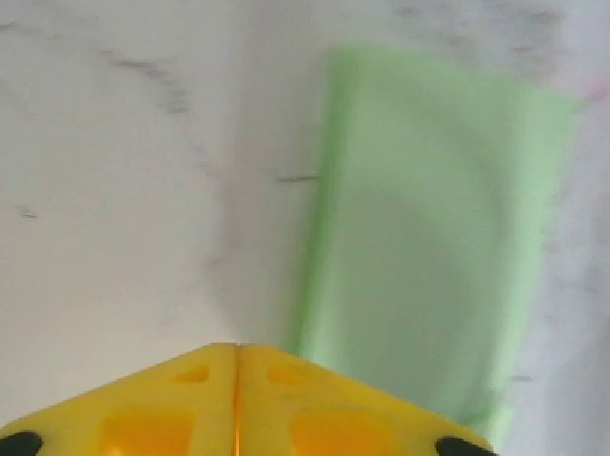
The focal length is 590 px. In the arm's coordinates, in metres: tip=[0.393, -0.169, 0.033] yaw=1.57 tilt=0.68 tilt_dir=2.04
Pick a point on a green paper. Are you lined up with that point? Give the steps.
Green paper: at (442, 156)
Where the gripper would land if lowered vertically: (166, 322)
Error right in the image ≈ 0.080 m
Error up in the image ≈ 0.025 m
Image right, in the arm's axes = (cos(yaw), sin(yaw)) = (cos(1.57), sin(1.57)) = (0.001, 1.000)
Image up, in the arm's axes = (-sin(yaw), cos(yaw)) = (-1.000, 0.001)
Move = error right * image right + error up * image up = 0.080 * (0.001, 1.000) + 0.025 * (-1.000, 0.001) = (-0.025, 0.080) m
New position = tip + move = (0.393, -0.169) + (-0.025, 0.080) = (0.368, -0.089) m
Distance to move = sqrt((-0.025)^2 + 0.080^2) = 0.084 m
Lined up (within 0.02 m)? 0.084 >= 0.02, so no
